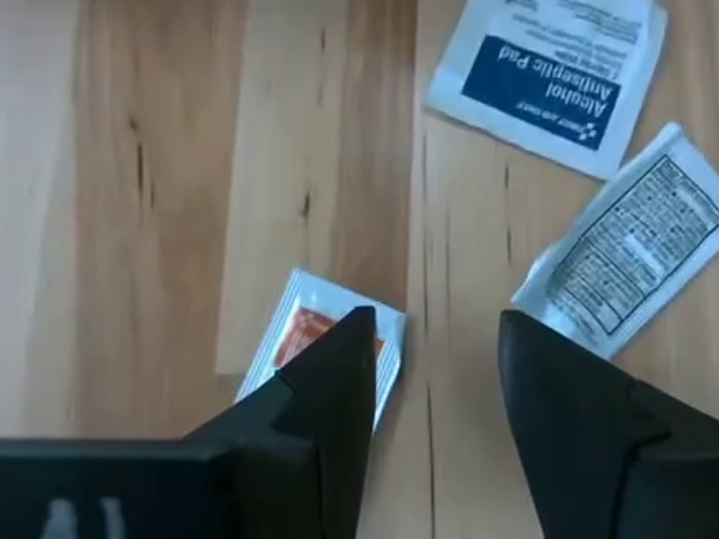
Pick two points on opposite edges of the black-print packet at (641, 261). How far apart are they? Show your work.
Actual size ≈ 2.9 cm
Edges: (587, 208), (675, 295)
Size in pixels = √((675 - 587)² + (295 - 208)²) = 124 px
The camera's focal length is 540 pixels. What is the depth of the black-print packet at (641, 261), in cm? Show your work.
Distance from the camera = focal length · actual size / size in pixels = 540 · 2.9 / 124 = 12.6 cm
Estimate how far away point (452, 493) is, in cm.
12.0
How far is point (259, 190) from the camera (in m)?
0.130
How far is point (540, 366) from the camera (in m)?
0.084
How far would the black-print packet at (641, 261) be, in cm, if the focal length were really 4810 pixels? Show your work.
Distance from the camera = focal length · actual size / size in pixels = 4810 · 2.9 / 124 = 112.5 cm
